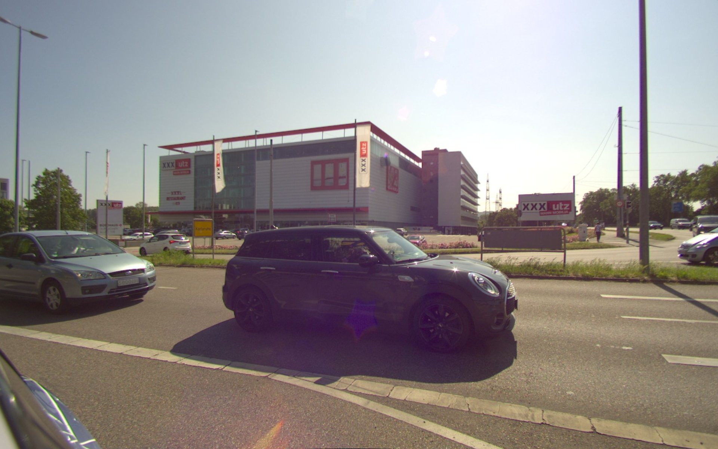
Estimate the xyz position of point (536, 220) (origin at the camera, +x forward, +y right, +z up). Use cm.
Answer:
(6042, 2955, 45)

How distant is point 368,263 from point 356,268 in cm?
35

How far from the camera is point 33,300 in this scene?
6.93 meters

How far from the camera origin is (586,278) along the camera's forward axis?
28.5ft

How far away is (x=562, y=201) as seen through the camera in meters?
59.0

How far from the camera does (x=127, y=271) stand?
23.5ft

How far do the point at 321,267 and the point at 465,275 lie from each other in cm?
175

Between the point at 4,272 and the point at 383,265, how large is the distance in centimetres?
768

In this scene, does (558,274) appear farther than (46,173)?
No

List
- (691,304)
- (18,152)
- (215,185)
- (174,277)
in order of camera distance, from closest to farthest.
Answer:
1. (691,304)
2. (174,277)
3. (18,152)
4. (215,185)

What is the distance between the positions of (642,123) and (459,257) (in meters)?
7.07

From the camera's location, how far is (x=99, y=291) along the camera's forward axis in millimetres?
6611

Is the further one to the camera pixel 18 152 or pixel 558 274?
pixel 18 152

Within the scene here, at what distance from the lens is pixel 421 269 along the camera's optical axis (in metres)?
4.31

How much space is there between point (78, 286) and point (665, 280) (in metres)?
11.7

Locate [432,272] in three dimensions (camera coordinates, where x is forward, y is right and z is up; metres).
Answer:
(4.23, 0.90, -0.54)

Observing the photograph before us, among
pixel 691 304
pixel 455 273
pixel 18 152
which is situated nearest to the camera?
pixel 455 273

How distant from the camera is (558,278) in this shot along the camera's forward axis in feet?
29.3

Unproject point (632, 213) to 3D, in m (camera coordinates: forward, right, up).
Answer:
(28.30, 21.13, 0.71)

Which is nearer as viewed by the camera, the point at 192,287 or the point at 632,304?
the point at 632,304

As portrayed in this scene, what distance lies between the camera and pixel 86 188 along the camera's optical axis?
56853 millimetres

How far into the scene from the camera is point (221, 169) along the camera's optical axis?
123 feet

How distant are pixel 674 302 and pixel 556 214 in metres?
59.4
